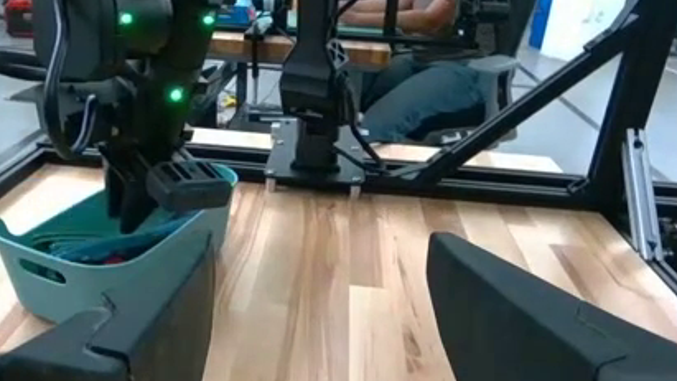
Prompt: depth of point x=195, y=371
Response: 8.9 centimeters

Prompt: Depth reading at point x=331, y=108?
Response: 63.4 centimeters

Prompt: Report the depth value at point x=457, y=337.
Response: 9.6 centimeters

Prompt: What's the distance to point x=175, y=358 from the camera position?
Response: 7.7 centimeters

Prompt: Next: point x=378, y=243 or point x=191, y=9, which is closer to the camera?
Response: point x=191, y=9

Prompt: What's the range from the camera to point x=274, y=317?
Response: 45.3 centimeters

